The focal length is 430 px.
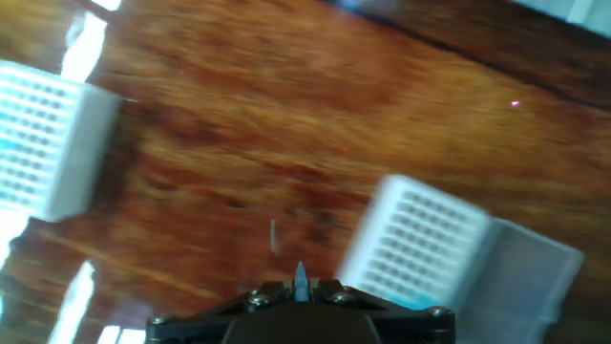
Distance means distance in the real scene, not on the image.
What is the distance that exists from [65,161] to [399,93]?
30.6 cm

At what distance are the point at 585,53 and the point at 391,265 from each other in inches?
11.07

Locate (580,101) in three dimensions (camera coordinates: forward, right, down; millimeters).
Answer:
(418, 263, -64)

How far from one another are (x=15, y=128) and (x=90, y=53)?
99mm

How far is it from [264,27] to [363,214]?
203mm

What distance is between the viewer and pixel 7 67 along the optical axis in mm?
355

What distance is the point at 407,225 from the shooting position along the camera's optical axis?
35.8cm

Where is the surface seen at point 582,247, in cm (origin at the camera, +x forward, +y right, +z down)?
(42.1, 26.7, 7.8)

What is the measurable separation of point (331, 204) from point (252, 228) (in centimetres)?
8.1

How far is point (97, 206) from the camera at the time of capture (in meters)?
0.41

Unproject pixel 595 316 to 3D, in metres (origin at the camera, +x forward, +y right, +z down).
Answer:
(0.423, 0.281, 0.146)

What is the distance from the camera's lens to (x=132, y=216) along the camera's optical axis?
1.365 ft

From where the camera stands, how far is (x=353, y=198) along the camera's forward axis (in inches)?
16.44

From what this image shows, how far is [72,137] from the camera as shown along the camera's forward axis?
14.45 inches

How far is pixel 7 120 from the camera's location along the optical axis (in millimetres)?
359

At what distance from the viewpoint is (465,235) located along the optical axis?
1.161 feet

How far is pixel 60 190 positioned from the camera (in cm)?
37.5

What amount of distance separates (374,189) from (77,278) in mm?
298
